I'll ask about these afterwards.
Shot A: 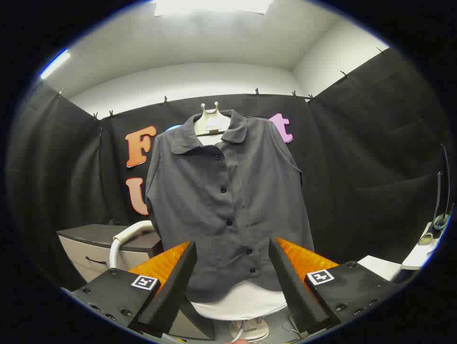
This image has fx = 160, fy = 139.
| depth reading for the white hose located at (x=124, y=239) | 374mm |
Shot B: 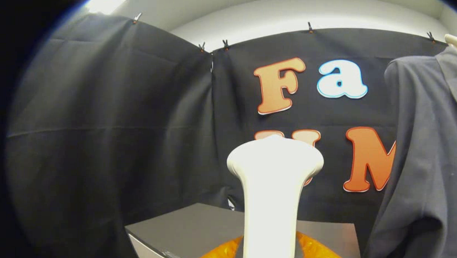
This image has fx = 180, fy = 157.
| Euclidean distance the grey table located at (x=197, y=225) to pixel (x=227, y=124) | 828mm |
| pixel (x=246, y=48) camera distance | 1167mm |
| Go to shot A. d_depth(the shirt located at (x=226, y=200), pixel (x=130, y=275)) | 347mm |
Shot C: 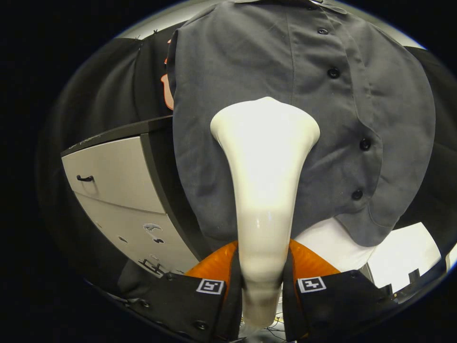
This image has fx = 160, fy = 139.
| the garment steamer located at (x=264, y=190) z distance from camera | 110mm |
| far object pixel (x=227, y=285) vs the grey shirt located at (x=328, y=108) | the grey shirt located at (x=328, y=108) |
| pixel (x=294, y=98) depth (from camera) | 144mm |
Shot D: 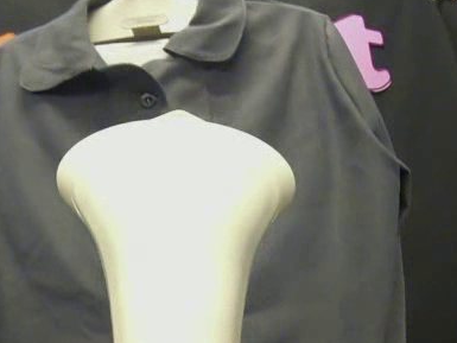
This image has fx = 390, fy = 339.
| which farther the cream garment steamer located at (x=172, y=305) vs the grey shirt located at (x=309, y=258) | the grey shirt |
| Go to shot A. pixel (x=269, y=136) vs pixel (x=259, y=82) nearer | pixel (x=269, y=136) |
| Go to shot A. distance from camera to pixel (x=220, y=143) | 461mm |
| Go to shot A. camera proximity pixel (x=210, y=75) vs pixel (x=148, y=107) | pixel (x=148, y=107) |
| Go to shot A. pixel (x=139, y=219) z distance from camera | 1079mm |
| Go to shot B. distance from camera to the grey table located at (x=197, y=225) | 401mm |
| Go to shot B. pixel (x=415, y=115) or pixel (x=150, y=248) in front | pixel (x=415, y=115) |
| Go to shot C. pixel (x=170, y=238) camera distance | 305mm |
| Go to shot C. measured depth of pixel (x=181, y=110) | 162mm |
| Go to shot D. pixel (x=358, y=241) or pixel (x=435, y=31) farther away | pixel (x=435, y=31) |
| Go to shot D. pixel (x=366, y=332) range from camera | 308mm |
